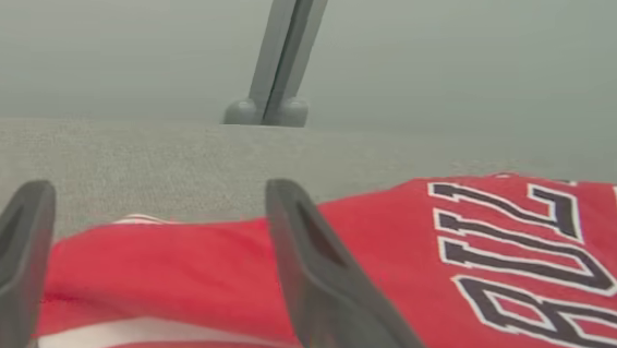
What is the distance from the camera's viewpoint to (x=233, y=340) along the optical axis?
0.550 feet

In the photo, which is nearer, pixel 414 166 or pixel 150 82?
pixel 414 166

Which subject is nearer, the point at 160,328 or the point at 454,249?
the point at 160,328

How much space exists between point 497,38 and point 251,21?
345 millimetres

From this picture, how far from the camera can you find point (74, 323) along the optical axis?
162 mm

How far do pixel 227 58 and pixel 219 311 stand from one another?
1.687 feet

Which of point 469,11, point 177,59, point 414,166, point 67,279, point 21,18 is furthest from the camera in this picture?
point 469,11

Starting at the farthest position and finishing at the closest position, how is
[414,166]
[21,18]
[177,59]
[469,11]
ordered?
[469,11], [177,59], [21,18], [414,166]

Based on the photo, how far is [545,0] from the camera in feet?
2.516

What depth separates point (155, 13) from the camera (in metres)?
0.570

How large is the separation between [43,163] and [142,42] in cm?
34.3

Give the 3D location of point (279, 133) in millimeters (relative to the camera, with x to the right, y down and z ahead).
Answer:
(-21, -29, 385)

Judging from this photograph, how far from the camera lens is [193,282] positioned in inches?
6.79

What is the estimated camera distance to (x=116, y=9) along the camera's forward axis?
0.548 metres

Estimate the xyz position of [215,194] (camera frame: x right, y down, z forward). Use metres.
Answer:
(-0.051, 0.011, 0.294)

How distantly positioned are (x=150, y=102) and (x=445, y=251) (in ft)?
1.616

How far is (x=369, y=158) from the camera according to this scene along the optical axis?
38.4 centimetres

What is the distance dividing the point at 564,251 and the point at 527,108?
69.3cm

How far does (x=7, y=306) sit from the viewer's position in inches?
2.85

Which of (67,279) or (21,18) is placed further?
(21,18)

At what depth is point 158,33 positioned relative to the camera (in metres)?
0.586

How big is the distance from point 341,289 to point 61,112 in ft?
1.960

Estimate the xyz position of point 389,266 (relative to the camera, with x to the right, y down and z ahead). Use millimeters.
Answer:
(28, 34, 209)
